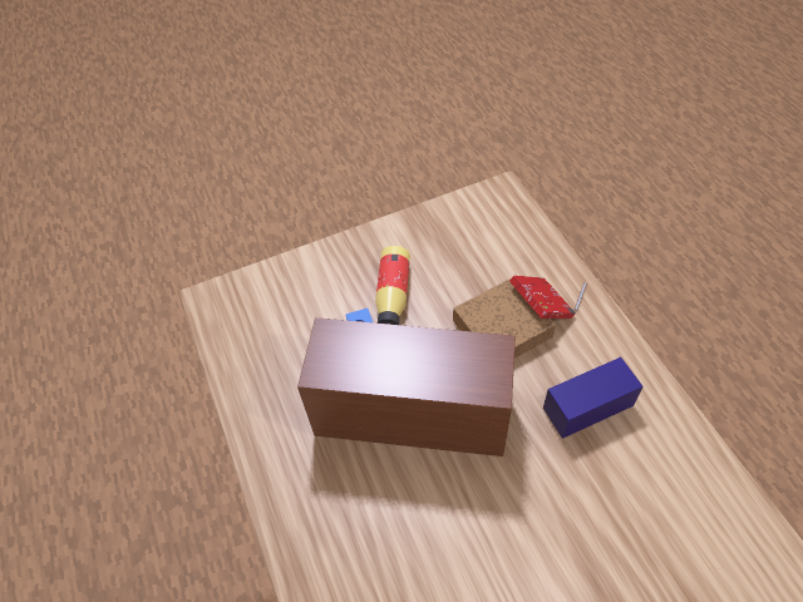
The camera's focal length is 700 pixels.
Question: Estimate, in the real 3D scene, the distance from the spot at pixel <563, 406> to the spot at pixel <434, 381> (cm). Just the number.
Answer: 17.1

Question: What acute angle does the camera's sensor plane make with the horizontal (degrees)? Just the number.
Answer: 36

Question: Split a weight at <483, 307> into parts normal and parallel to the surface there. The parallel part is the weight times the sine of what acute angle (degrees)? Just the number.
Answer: 0

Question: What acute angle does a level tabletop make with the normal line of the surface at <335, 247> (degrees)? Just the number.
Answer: 90

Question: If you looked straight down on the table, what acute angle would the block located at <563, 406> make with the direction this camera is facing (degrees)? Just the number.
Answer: 70

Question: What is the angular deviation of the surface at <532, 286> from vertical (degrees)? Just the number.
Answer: 53

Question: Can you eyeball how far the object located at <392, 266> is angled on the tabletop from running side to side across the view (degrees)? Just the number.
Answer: 86

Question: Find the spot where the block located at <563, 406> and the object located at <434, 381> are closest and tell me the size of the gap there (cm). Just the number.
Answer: 4.6

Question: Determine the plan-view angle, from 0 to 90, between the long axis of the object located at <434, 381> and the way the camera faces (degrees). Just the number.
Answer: 78

